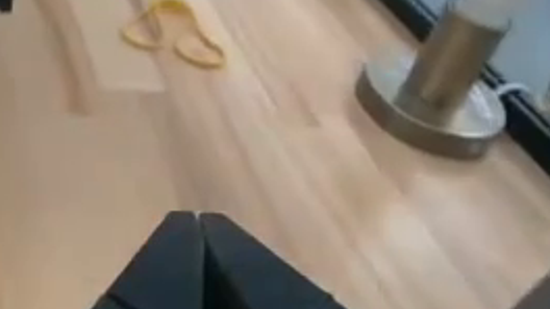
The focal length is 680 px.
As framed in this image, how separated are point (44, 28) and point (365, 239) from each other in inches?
9.09

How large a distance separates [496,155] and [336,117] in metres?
0.116

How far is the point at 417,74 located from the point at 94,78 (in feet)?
0.702

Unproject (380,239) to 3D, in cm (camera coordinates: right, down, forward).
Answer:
(5.3, 4.4, 37.3)

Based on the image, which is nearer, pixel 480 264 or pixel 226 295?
pixel 226 295

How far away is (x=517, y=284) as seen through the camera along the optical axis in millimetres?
386

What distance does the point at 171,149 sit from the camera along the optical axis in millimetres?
364

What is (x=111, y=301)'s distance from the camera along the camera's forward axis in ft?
0.236

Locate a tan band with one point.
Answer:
[176,34]

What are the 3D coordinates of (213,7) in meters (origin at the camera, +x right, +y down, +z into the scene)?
(-0.047, -0.112, 0.508)

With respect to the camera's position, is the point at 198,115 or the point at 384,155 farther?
the point at 384,155

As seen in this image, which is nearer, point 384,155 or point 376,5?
point 384,155

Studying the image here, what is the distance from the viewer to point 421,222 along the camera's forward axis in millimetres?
398

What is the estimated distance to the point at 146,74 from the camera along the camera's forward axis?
0.411m

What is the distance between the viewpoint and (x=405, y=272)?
1.180 ft

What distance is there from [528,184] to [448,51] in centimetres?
10.1

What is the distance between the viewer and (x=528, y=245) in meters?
0.419

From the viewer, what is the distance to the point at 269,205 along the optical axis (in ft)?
1.180
